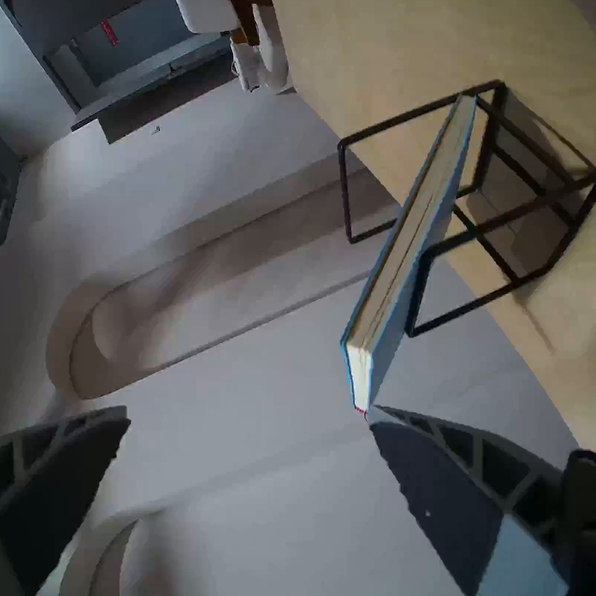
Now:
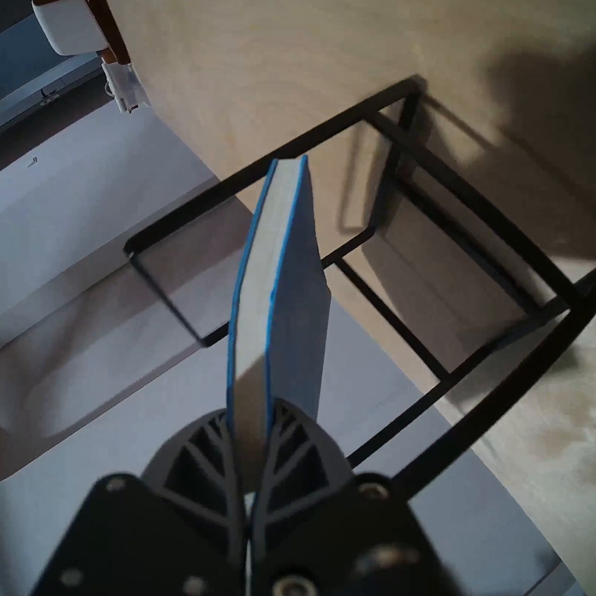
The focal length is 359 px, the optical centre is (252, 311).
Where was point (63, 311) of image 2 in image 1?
[171, 265]
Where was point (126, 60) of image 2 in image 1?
[255, 42]
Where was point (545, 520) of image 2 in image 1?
[579, 419]
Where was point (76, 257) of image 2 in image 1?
[190, 218]
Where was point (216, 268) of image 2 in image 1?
[315, 243]
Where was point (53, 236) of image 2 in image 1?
[172, 198]
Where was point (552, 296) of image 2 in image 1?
[574, 205]
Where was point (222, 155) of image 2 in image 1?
[355, 121]
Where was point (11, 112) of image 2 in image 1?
[140, 82]
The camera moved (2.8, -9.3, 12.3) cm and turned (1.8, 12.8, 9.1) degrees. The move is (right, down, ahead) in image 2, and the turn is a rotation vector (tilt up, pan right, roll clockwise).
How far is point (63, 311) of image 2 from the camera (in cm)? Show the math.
Same point in image 1: (171, 265)
Lens distortion: too large to triangulate
Depth ≈ 180.9 cm
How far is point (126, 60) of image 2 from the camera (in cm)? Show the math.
Same point in image 1: (255, 42)
Lens distortion: too large to triangulate
Depth ≈ 172.3 cm
